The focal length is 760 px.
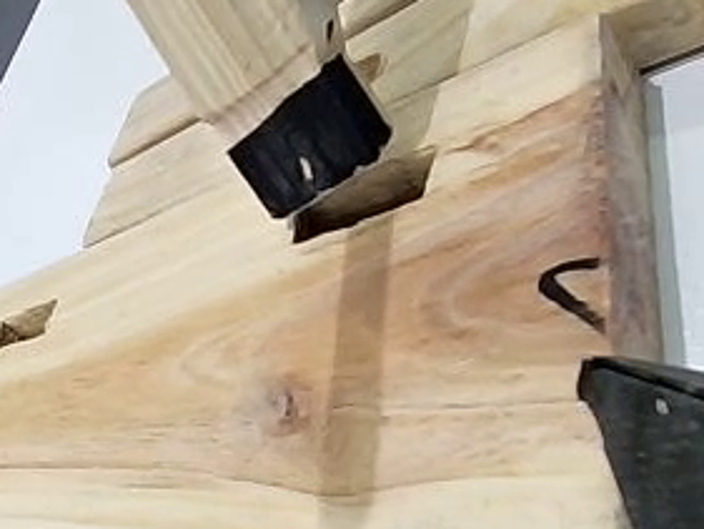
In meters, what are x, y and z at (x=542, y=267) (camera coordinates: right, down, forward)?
(0.033, 0.001, 0.139)

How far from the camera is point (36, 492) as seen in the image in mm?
201

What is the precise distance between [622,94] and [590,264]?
1.93 inches

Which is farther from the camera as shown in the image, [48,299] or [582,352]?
[48,299]

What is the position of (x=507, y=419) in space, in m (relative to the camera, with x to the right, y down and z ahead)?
(0.025, 0.026, 0.126)

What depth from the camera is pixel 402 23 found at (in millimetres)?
215

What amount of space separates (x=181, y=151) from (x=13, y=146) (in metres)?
0.278

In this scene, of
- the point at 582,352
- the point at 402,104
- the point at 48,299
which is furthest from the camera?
the point at 48,299

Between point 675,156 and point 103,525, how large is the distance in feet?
0.499

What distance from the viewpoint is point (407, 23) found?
0.698 feet

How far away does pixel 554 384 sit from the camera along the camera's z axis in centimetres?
12.5

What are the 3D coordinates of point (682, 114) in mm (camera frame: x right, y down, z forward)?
(67, -30, 171)

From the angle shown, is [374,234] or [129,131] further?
[129,131]

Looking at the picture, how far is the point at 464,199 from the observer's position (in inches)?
6.23

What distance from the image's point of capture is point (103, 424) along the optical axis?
19.8cm

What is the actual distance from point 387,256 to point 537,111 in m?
0.040

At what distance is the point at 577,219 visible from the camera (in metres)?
0.140

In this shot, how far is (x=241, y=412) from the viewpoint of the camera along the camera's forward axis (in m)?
0.166

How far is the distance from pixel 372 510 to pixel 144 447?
75 millimetres

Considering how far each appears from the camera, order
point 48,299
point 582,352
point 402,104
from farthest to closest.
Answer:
point 48,299
point 402,104
point 582,352

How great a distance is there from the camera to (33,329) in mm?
268

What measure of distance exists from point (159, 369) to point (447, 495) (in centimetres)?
9.8

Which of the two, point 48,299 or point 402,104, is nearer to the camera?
point 402,104
